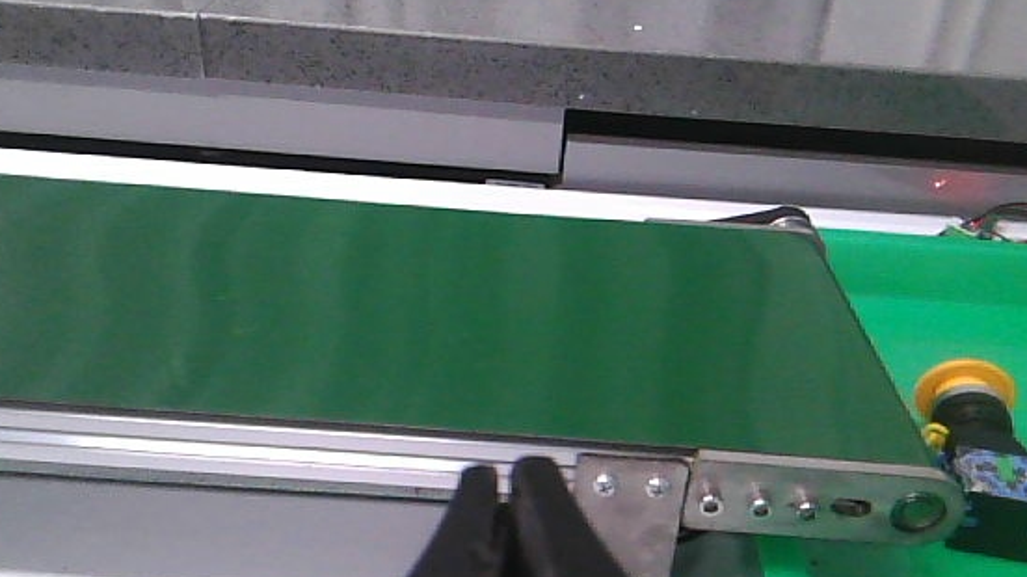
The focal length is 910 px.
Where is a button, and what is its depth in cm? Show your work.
Position in the image: (977, 449)
Edges: (966, 360), (1014, 559)
Span in pixels = sqrt((1014 - 966)^2 + (559 - 360)^2) = 205 px
True span ≈ 8.3 cm
Depth = focal length * true span / span in pixels = 910 * 8.3 / 205 = 36.8 cm
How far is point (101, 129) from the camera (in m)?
0.588
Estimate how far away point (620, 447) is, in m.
0.276
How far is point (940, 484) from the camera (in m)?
0.271
